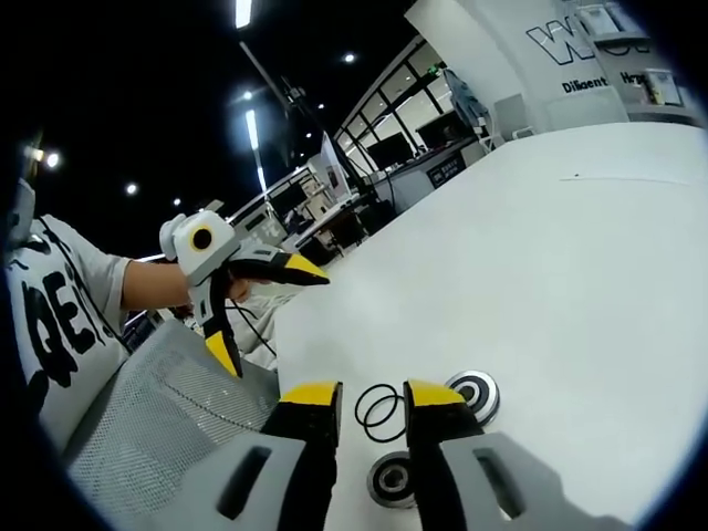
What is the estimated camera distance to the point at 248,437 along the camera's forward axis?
0.057 m

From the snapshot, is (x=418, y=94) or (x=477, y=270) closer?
(x=477, y=270)

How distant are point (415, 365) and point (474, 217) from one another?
30.9cm

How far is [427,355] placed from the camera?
0.203 metres

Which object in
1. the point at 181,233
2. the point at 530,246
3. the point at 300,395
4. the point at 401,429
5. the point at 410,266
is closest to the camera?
the point at 300,395

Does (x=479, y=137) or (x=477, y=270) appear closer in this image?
(x=477, y=270)

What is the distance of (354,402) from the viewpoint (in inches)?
7.86

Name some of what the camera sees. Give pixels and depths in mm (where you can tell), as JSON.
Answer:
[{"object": "rings", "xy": [382, 413]}, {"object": "wheel", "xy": [476, 392], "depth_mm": 124}]

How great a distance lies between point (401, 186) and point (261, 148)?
2.680m

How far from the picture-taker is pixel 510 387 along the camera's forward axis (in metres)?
0.126

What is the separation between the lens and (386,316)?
29.6cm

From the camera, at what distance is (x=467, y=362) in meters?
0.170

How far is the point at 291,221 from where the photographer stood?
324.9 cm

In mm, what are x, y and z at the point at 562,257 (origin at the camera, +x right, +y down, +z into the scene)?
(208, -15, 183)

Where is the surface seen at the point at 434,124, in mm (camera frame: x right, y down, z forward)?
(875, -1881, 2479)

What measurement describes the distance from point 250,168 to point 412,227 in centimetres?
430.0

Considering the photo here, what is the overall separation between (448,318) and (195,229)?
28.2cm

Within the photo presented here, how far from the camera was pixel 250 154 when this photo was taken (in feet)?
10.877
